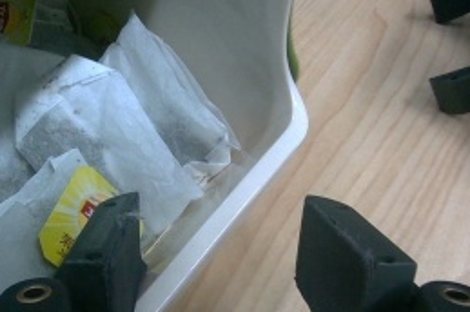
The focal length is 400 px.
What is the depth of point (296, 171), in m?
0.193
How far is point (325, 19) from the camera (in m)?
0.254
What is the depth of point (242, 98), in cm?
13.4
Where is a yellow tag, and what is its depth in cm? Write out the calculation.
Location: (88, 191)
Endpoints: (42, 249), (101, 176)
Apparent size = √((101 - 42)² + (249 - 176)²) = 94 px
Actual size ≈ 2.8 cm
Depth = focal length × actual size / apparent size = 400 × 2.8 / 94 = 11.9 cm
